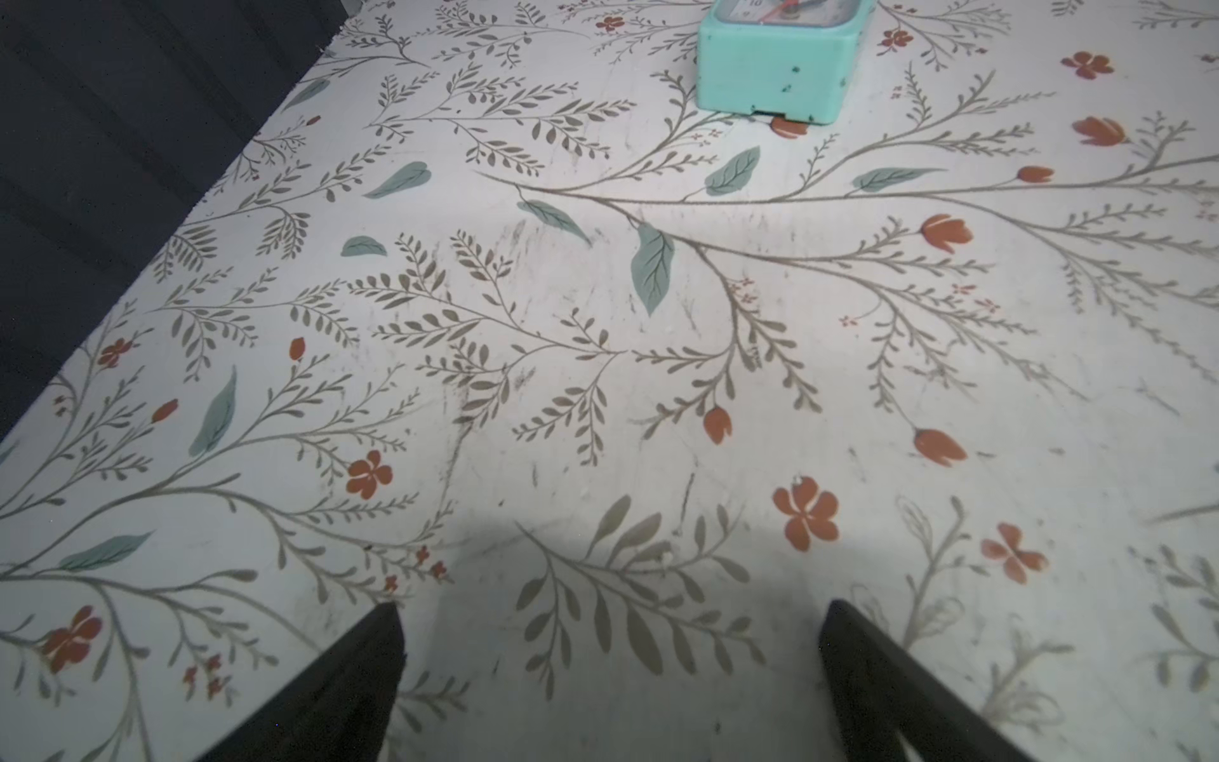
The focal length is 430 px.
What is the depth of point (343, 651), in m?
0.077
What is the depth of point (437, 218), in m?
0.184
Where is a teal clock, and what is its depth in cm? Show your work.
Position in the image: (776, 59)
Opposite edges: (696, 60), (854, 62)
Size in the image = √((854 - 696)² + (62 - 60)²) = 158 px
Actual size ≈ 5.8 cm
Distance from the camera = focal length × actual size / size in the image = 430 × 5.8 / 158 = 15.8 cm
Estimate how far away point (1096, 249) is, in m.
0.133
